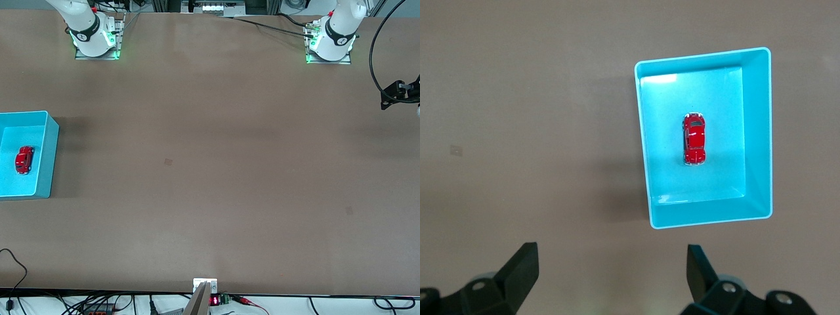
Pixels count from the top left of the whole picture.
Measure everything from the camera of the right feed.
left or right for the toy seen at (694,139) I'd say right.
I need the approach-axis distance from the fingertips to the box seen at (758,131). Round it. Still 14 in.
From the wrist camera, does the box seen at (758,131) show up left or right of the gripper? The box seen at (758,131)? right.
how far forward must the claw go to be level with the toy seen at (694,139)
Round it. Roughly 15 in.
